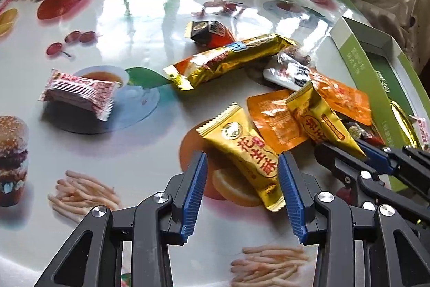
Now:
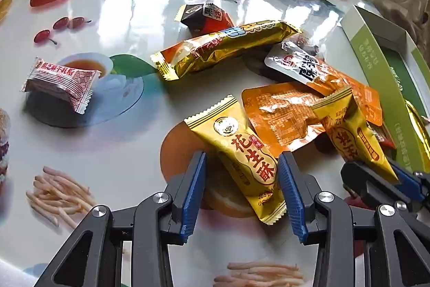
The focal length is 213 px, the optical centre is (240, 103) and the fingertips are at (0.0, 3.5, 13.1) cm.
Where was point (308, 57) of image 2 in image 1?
[301, 68]
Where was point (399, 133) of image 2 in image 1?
[386, 130]
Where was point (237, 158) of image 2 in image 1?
[242, 157]
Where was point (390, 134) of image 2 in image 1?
[379, 131]
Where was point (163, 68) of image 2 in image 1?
[177, 79]
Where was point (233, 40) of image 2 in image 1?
[237, 53]
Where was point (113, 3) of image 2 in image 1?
[121, 18]
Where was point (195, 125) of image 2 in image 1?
[206, 133]
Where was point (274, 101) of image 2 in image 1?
[274, 106]
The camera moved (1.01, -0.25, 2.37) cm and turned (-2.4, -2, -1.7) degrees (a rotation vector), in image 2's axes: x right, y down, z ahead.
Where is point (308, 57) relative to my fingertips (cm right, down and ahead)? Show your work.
In image 1: (301, 68)
Lens distortion: small
Corrected for the turn = (301, 68) rotated by (2.4, 2, 1.7) degrees = (311, 60)
Shift in x = 311 − 308 = 3 px, too small to triangulate
Depth by eye ≈ 19.3 cm
Right of the camera ≈ 6.5 cm
Down from the camera ≈ -4.4 cm
Offset = (right, down, depth) − fingertips = (6.5, -4.4, 19.3) − (0.0, 3.5, 13.1) = (6.5, -7.9, 6.2) cm
Between the fingers? no
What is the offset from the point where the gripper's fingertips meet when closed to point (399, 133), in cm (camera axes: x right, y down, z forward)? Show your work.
In image 1: (386, 130)
Lens distortion: too large to triangulate
Depth by eye ≈ 16.7 cm
Right of the camera ≈ 15.8 cm
Down from the camera ≈ 3.0 cm
Offset = (right, down, depth) − fingertips = (15.8, 3.0, 16.7) − (0.0, 3.5, 13.1) = (15.8, -0.5, 3.6) cm
Between the fingers? no
